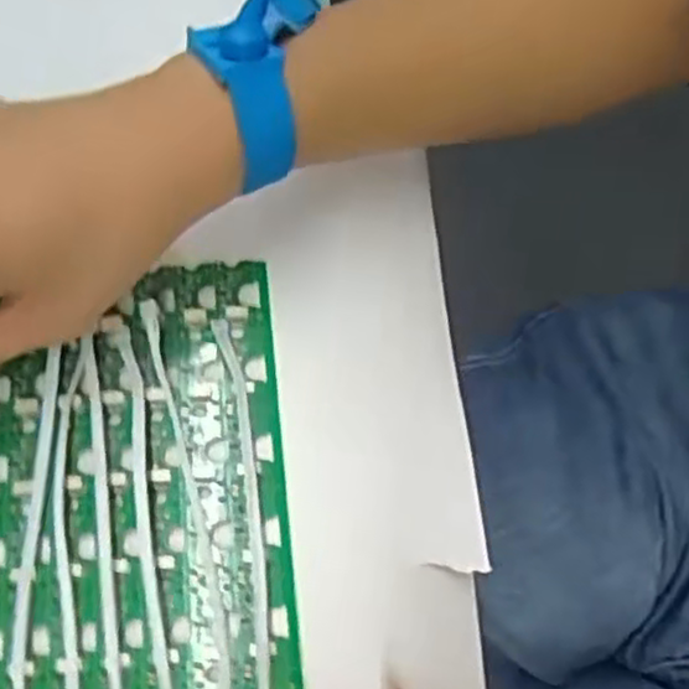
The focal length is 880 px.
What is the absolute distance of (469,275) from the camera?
65.8 cm

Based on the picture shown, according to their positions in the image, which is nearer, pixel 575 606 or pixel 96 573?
pixel 96 573

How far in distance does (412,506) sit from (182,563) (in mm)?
95

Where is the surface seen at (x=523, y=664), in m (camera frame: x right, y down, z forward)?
(0.081, 0.148, 0.407)

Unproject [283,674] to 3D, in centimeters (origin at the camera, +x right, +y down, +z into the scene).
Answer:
(-2.1, 11.1, 28.7)

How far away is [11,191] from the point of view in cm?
26.4

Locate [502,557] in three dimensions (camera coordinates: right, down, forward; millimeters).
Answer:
(70, 97, 401)

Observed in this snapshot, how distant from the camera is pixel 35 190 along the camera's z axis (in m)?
0.267

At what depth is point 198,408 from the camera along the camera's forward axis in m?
0.323

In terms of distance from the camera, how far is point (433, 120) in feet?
1.146

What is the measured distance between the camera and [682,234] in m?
0.640

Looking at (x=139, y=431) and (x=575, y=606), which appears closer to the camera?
(x=139, y=431)

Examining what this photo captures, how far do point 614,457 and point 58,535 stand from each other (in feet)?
0.849

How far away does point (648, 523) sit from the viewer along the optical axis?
1.366ft

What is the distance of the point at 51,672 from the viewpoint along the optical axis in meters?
0.279

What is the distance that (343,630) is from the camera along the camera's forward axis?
0.312m

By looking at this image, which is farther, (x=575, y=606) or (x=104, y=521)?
(x=575, y=606)

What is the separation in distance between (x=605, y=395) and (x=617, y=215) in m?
0.237

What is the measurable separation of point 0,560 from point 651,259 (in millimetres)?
507

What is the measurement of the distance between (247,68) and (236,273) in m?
0.085

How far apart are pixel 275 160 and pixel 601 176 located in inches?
14.71
